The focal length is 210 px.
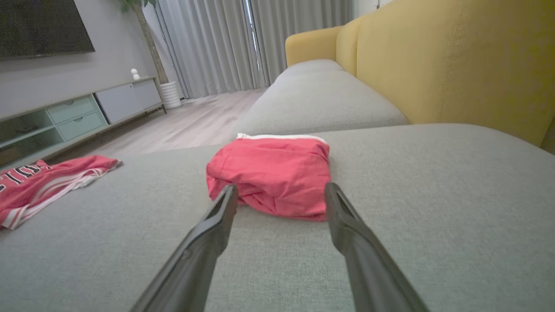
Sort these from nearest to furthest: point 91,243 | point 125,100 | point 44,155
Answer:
point 91,243
point 44,155
point 125,100

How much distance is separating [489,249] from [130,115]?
2957 mm

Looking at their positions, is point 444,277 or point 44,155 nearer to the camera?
point 444,277

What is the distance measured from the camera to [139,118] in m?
2.96

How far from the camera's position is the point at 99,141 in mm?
2229

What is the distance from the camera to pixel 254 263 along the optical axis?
0.663ft

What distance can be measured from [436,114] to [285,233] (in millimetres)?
562

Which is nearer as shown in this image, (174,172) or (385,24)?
(174,172)

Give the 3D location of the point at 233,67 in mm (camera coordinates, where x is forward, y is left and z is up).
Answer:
(3568, 744, 1771)

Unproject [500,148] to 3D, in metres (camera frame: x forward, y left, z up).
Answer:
(0.314, -0.343, 0.038)

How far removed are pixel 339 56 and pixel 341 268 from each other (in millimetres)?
2366

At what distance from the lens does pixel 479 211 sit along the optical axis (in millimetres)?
212

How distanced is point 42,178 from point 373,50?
1.26 m

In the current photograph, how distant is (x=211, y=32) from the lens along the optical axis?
3346 mm

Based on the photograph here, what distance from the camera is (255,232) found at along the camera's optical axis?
0.756 feet

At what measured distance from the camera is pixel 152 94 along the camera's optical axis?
2727 mm

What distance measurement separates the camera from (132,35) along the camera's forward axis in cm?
285.4

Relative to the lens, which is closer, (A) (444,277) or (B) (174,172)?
(A) (444,277)

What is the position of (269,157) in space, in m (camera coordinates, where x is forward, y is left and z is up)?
(0.268, 0.010, 0.020)

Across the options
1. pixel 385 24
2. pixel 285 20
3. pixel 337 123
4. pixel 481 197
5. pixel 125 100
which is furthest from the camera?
pixel 285 20

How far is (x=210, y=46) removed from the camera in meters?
3.45

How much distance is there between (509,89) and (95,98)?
2.80m

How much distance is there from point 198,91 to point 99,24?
161.0 cm
